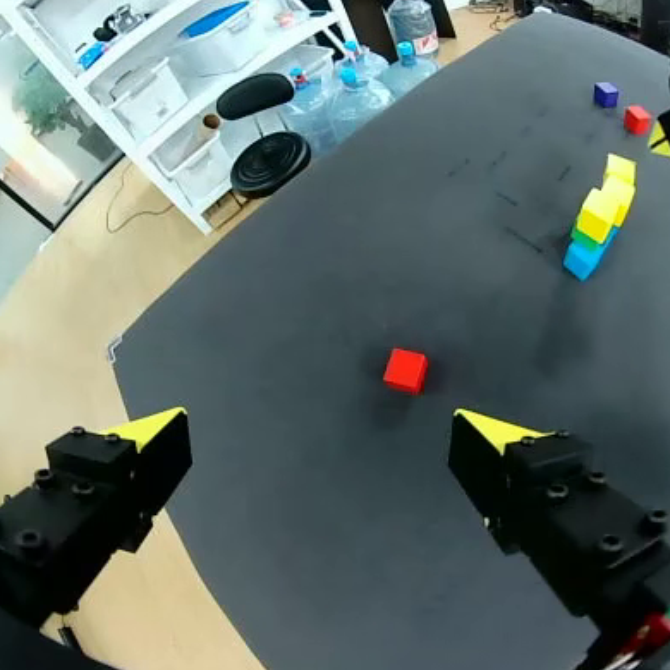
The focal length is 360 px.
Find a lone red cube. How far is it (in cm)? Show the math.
Position in the image: (404, 368)
Edges: (385, 365), (427, 376)
Size in the image = √((427 - 385)² + (376 - 365)²) = 43 px
Real size ≈ 3.8 cm
Depth = focal length × real size / size in the image = 360 × 3.8 / 43 = 31.8 cm
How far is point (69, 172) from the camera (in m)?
2.572
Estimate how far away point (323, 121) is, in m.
1.351
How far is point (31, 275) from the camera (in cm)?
249.7
